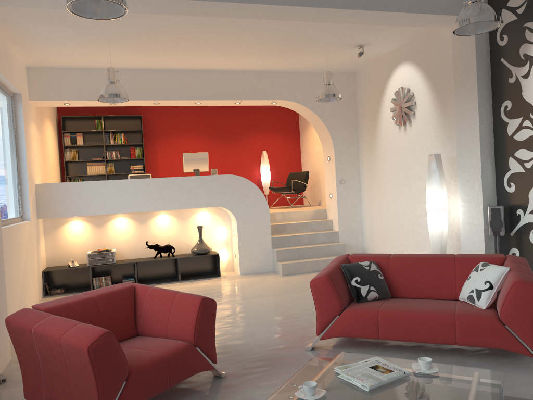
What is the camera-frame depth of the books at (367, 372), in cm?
281.7
